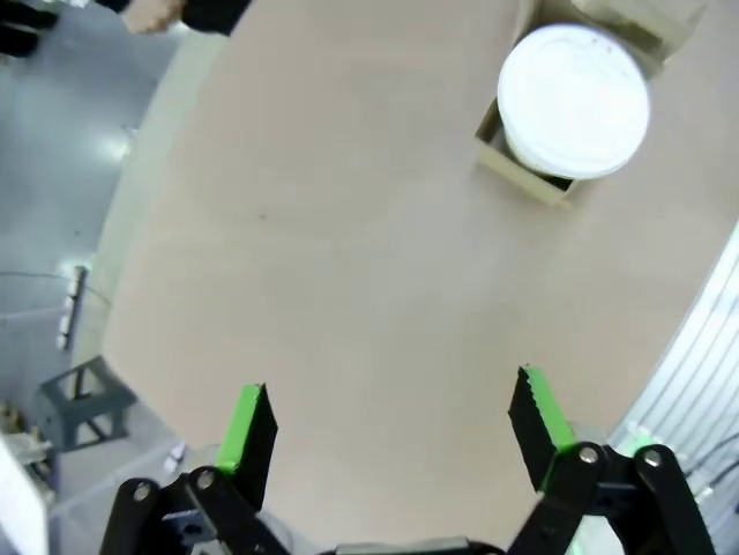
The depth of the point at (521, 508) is 15.5in.
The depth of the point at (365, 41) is 15.7in.
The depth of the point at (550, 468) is 3.8in.
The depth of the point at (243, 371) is 18.7in.
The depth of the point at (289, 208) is 17.3in.
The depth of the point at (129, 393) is 66.9in.
